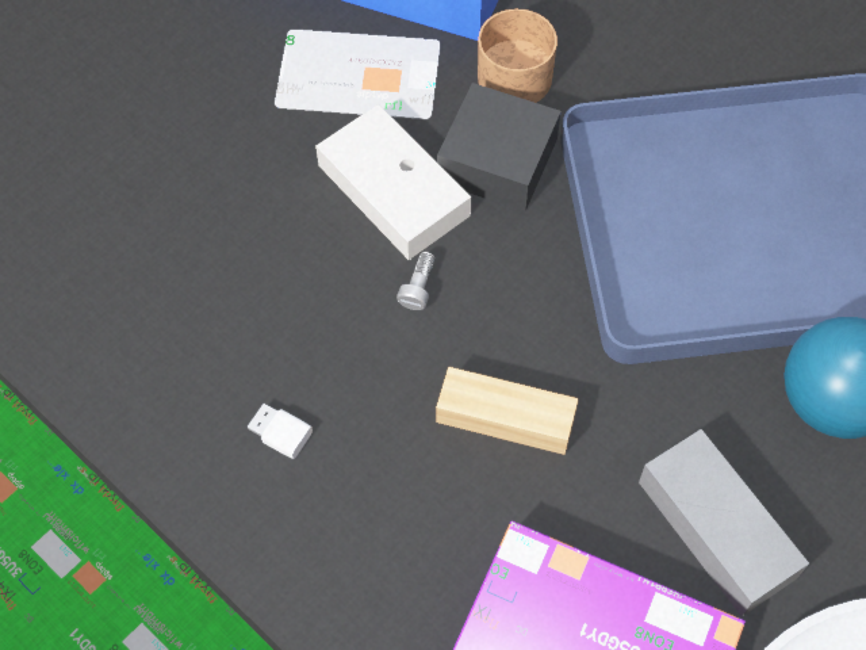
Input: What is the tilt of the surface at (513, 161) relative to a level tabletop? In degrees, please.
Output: 0
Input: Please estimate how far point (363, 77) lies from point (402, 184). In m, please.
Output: 0.087
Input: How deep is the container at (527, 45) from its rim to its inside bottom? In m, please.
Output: 0.024
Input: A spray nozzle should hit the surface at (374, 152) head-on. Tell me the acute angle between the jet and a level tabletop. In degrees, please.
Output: 90
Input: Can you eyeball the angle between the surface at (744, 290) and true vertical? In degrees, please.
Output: 90
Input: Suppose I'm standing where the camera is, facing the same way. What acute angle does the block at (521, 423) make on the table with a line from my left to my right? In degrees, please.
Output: 15
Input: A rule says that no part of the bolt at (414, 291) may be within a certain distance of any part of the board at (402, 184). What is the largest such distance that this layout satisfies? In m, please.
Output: 0.005
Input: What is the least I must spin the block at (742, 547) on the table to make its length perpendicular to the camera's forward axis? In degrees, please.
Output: 57
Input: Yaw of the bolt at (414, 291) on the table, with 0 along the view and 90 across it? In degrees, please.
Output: 18
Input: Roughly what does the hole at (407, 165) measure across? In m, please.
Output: 0.008
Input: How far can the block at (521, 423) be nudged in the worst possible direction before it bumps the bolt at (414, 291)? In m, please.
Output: 0.040
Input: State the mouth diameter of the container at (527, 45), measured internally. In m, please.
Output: 0.039
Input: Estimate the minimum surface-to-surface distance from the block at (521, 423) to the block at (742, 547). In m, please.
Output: 0.037
